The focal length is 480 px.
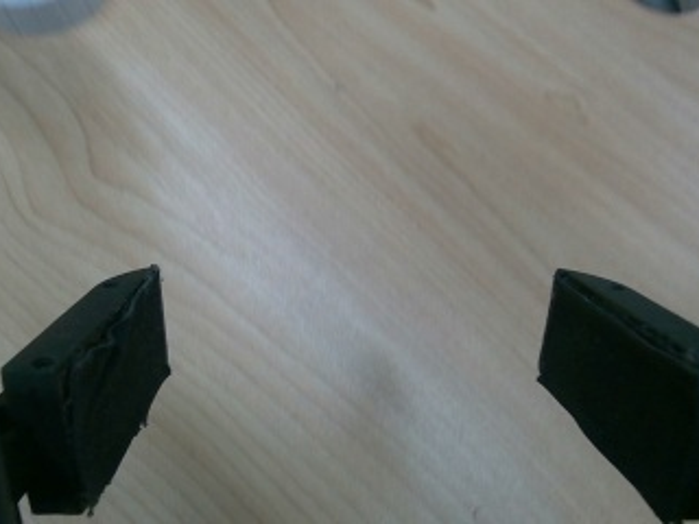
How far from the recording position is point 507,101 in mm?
209

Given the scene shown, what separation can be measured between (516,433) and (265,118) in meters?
0.149

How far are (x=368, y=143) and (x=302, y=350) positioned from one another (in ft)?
0.284

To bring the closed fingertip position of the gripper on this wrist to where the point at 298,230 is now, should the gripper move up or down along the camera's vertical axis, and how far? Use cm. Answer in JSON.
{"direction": "up", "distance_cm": 2.0}

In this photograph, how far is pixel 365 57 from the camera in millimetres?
204

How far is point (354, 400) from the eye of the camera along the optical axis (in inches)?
6.37

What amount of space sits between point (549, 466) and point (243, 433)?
0.343 feet

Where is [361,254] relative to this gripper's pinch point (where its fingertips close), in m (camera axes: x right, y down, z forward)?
(0.005, -0.011, 0.065)

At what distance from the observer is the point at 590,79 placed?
220 millimetres

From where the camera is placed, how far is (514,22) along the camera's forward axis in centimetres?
22.3

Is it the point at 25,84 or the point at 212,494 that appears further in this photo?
the point at 25,84

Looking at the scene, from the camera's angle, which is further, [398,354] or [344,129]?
[344,129]

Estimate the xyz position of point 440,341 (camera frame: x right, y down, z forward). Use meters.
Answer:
(0.032, 0.028, 0.173)

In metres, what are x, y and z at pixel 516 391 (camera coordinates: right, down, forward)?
(0.059, 0.046, 0.172)

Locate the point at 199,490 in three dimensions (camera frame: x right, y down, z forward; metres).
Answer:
(-0.047, 0.072, 0.146)

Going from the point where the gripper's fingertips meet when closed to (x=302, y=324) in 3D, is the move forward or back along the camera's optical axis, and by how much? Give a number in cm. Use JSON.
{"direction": "forward", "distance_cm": 5.4}

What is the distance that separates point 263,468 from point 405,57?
173 millimetres

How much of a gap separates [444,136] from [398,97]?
2.5 centimetres

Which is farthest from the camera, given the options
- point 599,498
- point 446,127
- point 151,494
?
point 446,127

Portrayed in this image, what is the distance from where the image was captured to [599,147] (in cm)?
21.0

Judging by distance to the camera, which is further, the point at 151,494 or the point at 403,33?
the point at 403,33

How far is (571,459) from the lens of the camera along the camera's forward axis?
0.169 meters

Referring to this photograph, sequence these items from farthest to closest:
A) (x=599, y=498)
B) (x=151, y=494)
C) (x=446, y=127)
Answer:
1. (x=446, y=127)
2. (x=599, y=498)
3. (x=151, y=494)

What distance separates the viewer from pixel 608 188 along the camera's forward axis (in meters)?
0.204

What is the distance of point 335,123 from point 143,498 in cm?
15.1

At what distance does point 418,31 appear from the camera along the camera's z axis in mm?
213

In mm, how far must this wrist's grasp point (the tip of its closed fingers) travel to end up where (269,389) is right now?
63
